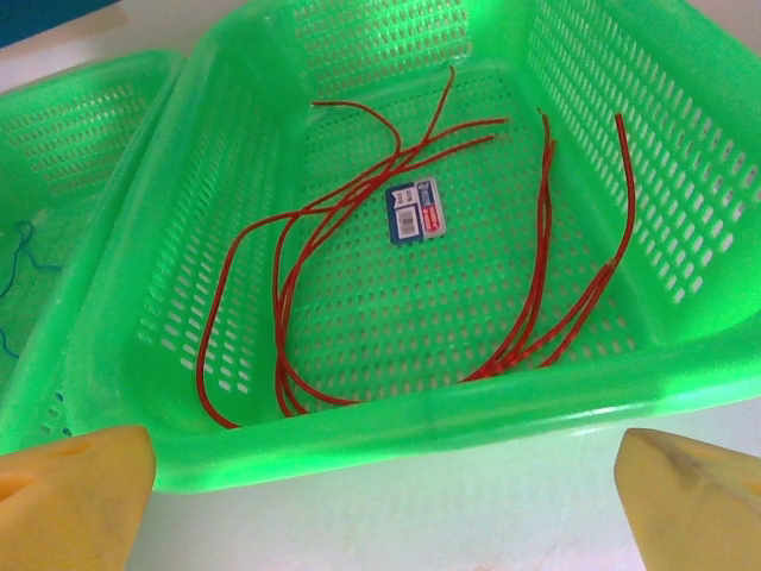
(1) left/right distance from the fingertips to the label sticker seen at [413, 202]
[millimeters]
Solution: right: 19 millimeters
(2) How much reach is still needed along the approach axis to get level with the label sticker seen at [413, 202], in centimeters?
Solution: 22.8 centimeters
